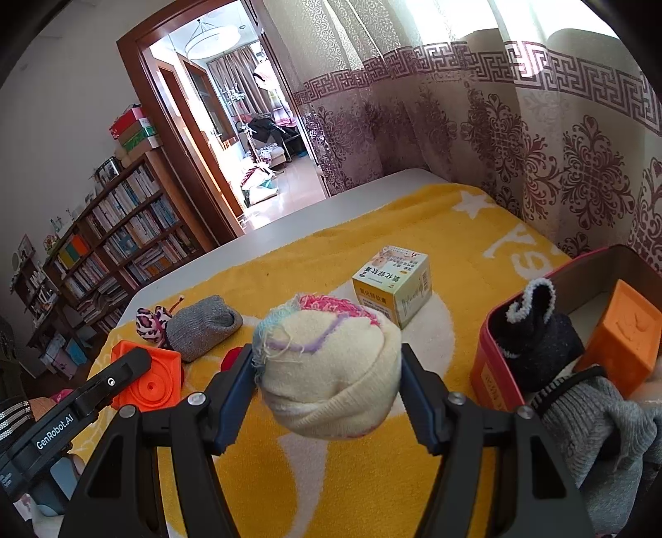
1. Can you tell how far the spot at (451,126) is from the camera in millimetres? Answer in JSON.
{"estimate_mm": 313}
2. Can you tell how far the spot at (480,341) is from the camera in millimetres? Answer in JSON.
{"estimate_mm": 119}
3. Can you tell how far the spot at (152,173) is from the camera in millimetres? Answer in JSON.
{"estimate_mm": 1169}
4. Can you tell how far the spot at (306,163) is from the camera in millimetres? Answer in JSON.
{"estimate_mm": 3722}
